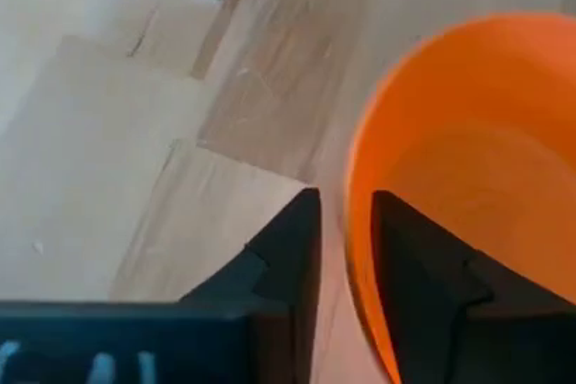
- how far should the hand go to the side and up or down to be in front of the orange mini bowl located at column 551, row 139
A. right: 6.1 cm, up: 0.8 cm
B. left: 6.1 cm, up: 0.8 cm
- A. right: 6.1 cm, up: 0.8 cm
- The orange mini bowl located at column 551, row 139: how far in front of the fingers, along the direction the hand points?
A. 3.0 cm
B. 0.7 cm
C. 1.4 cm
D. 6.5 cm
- A. 3.0 cm
